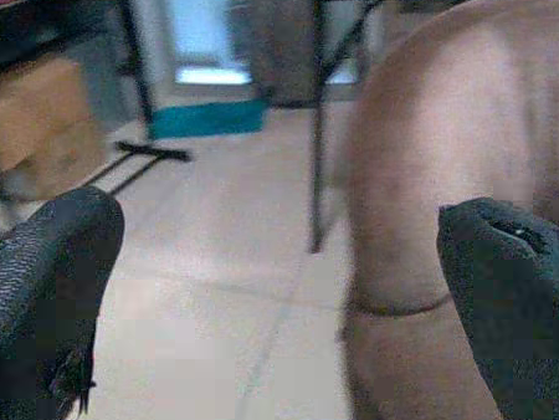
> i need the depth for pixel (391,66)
Roughly 71.0 cm.
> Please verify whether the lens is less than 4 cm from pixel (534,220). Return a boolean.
False
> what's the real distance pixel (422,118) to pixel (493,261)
Roughly 60.3 cm.
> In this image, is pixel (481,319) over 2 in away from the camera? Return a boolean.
True
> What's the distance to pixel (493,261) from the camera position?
Roughly 8.4 cm.
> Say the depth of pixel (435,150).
Roughly 65.6 cm.
